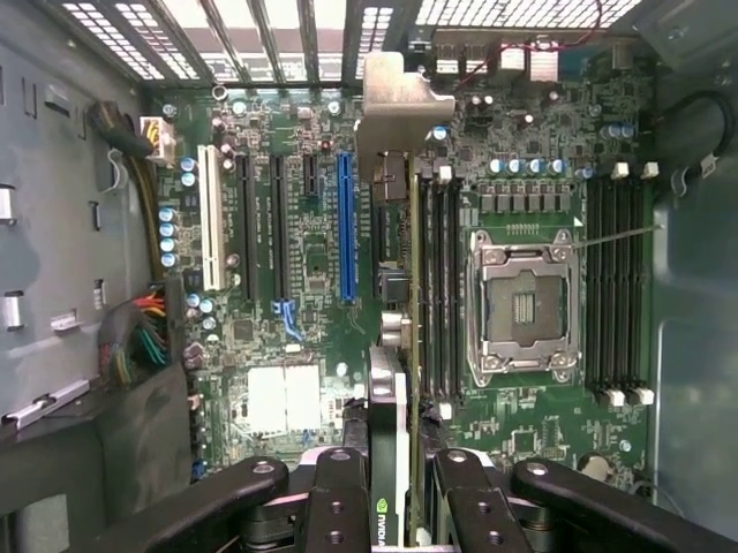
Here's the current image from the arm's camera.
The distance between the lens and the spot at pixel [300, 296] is eleven inches.
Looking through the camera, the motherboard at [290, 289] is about eleven inches away.
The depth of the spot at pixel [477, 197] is twelve inches.
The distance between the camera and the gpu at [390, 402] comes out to five inches.
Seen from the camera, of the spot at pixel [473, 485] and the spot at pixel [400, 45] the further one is the spot at pixel [400, 45].
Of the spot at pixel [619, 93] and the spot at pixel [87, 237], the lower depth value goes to the spot at pixel [87, 237].
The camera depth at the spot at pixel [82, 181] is eight inches.
